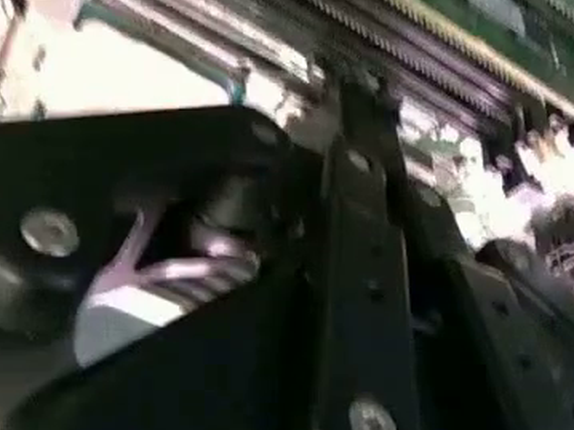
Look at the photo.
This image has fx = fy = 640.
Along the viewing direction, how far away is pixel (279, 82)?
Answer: 150mm
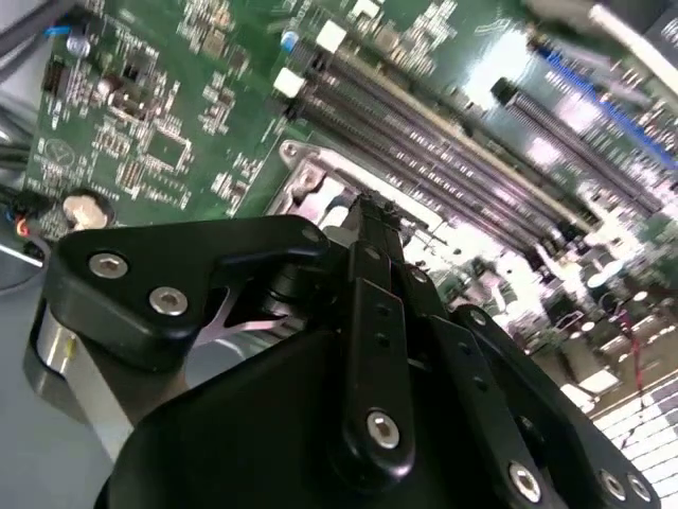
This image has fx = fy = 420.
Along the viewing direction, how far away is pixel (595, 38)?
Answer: 103mm
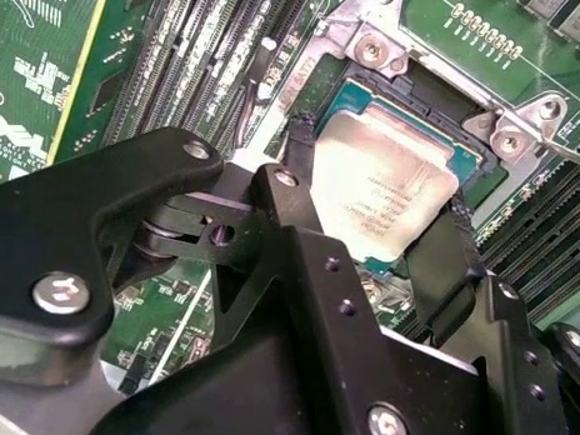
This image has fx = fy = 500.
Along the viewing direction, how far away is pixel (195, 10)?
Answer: 131mm
